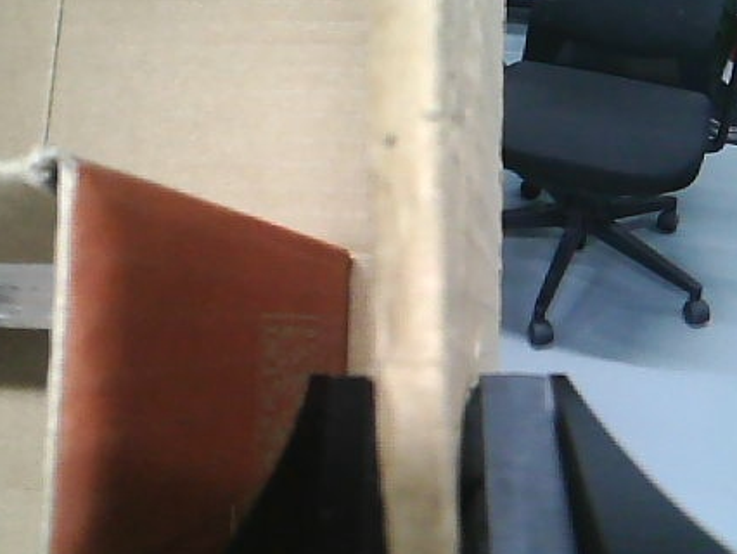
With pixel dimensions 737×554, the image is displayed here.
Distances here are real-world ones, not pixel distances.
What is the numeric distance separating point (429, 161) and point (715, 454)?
5.318 ft

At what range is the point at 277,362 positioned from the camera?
0.172 m

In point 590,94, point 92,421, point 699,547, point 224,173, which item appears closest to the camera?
point 699,547

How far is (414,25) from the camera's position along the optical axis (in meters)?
0.100

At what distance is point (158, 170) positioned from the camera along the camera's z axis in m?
0.278

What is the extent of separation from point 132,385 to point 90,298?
1.5 cm

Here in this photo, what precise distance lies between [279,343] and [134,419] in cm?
4.5

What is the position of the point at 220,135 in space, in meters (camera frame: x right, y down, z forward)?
(-0.046, -0.044, 0.271)

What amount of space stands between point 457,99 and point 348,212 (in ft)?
0.591

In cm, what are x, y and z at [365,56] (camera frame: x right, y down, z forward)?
(-0.1, -7.8, 29.8)

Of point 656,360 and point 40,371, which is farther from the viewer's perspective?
point 656,360

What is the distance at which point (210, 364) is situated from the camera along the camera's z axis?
5.70 inches

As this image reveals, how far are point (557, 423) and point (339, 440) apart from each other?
0.024m

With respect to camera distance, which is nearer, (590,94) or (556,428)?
(556,428)

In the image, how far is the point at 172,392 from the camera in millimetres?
136

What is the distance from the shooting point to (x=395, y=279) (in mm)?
97

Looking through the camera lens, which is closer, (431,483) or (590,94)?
(431,483)

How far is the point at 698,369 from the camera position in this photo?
66.99 inches

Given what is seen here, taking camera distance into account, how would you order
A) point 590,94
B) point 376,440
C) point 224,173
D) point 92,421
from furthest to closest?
1. point 590,94
2. point 224,173
3. point 92,421
4. point 376,440

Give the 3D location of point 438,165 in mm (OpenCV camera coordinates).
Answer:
(8, -13, 98)

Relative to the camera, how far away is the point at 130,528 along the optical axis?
0.129m

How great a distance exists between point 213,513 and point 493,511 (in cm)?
8.3

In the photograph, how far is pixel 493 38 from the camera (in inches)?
6.26
